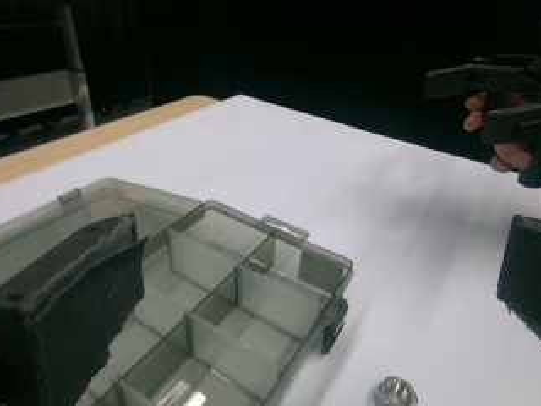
### What depth would a depth sensor at the camera report for the spot at 22,98 (cm)? Format: JSON
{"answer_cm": 163.3}

### Would you say the spot at 100,261 sits under 10 centimetres away from the camera? Format: JSON
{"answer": true}

### Which one's further back, the spot at 183,257 or the spot at 85,93? Format: JSON
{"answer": "spot at 85,93"}

### Based on this photo, what's the distance between the spot at 185,247 and the spot at 100,261 (cm)? Format: JSON
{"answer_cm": 20.1}

